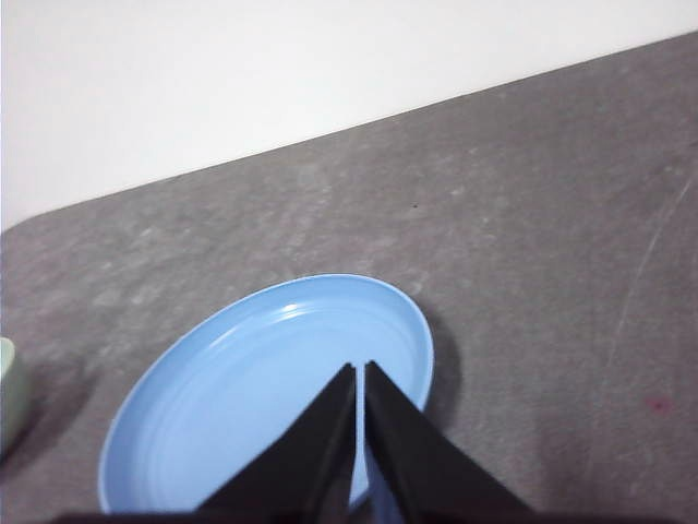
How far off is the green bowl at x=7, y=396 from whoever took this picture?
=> It's roughly 34 cm from the lens.
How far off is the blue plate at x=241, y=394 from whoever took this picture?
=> It's roughly 32 cm from the lens.
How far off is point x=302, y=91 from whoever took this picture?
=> It's roughly 70 cm from the lens.
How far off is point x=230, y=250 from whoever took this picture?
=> It's roughly 51 cm from the lens.
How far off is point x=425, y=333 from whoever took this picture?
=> It's roughly 27 cm from the lens.
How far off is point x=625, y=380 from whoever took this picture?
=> It's roughly 24 cm from the lens.
